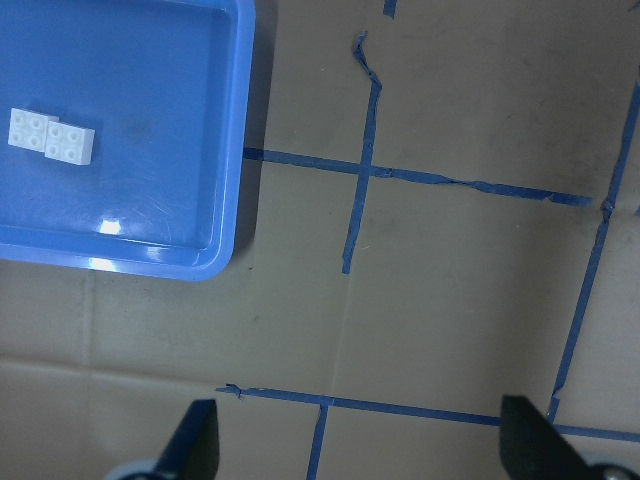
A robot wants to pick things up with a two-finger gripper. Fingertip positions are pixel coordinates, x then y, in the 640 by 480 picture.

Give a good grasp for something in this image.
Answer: [[51, 166], [60, 105]]

